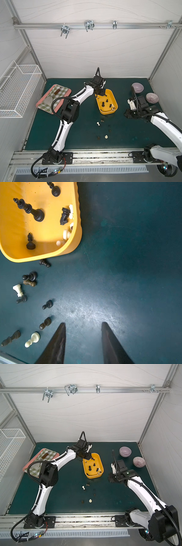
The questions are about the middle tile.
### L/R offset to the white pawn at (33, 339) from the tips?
Close to 11.5 centimetres to the left.

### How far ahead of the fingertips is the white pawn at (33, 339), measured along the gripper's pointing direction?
Approximately 9.0 centimetres.

